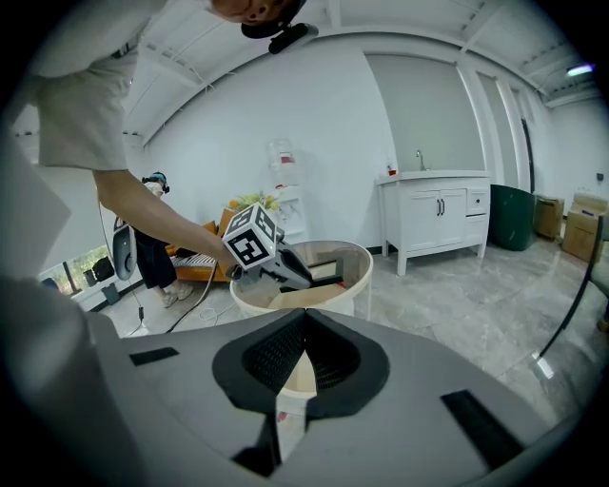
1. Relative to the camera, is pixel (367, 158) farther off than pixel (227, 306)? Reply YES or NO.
YES
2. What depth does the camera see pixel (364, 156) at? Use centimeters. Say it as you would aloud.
one hundred twenty-six centimetres
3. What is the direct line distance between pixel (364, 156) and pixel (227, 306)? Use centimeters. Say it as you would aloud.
one hundred eighty-nine centimetres
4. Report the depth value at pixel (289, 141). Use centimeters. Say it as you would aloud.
one hundred twenty centimetres
